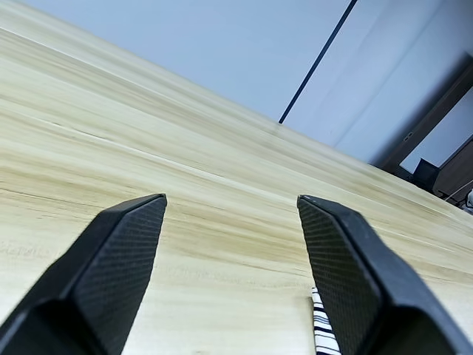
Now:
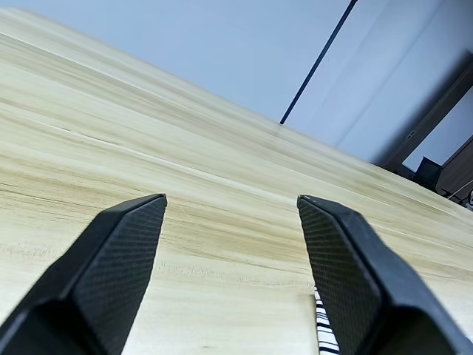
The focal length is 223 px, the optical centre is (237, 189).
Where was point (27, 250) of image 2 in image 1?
[11, 249]
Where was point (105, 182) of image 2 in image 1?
[96, 179]
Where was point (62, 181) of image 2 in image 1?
[51, 177]
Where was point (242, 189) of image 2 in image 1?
[240, 188]
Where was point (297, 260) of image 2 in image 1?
[294, 261]
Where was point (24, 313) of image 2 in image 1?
on the gripper
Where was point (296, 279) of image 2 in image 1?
[293, 280]
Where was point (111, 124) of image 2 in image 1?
[105, 119]
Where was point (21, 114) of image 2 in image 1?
[12, 107]
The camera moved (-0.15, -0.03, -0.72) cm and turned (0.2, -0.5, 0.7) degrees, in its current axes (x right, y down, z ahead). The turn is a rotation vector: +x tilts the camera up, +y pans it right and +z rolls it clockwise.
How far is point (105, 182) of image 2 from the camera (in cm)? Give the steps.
In image 1: (96, 179)
Lens distortion: small
Corrected for the turn = (96, 179) rotated by (-0.2, 0.5, -0.7) degrees = (99, 182)
Disparity in x = 99 − 105 = -6 px, too small to triangulate
Estimated depth ≈ 22.5 cm
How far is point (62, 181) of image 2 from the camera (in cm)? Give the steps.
In image 1: (51, 177)
Lens distortion: small
Corrected for the turn = (51, 177) rotated by (-0.2, 0.5, -0.7) degrees = (54, 180)
Disparity in x = 54 − 62 = -8 px, too small to triangulate
Estimated depth ≈ 20.3 cm
